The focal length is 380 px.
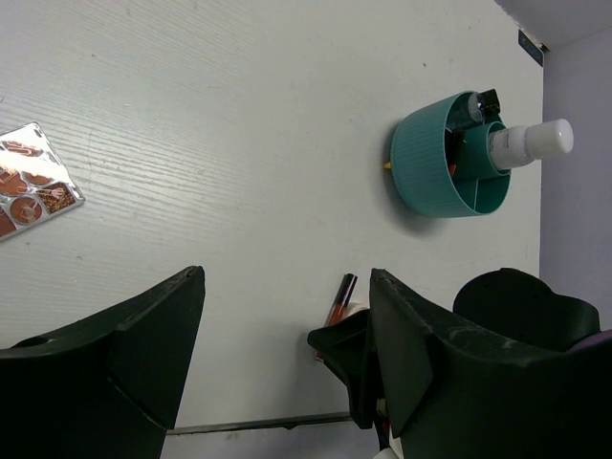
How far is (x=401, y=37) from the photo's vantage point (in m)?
0.521

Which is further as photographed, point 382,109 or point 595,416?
point 382,109

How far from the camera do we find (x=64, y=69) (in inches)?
11.32

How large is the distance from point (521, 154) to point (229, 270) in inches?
12.67

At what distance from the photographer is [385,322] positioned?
0.119 m

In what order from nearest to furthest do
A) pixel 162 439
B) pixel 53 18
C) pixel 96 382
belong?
pixel 96 382, pixel 162 439, pixel 53 18

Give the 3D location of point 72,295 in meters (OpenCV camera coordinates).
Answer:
(-0.172, 0.048, 0.283)

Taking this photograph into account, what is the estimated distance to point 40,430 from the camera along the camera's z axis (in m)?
0.061

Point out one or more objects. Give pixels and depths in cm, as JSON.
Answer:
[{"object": "pink palette", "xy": [29, 186], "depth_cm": 26.8}, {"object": "black stick", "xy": [488, 98], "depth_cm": 42.7}, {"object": "cup", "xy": [435, 163], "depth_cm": 41.2}]

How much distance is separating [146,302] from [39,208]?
227 millimetres

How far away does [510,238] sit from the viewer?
26.15 inches

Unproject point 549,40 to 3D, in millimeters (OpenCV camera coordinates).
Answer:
(543, -418, 805)

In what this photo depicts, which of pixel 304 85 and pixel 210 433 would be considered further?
pixel 304 85

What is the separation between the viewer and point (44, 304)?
10.73 inches

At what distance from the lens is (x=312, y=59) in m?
0.427

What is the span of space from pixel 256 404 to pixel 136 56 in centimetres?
33.6

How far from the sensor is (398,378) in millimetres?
105

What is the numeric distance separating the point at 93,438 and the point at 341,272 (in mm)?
373
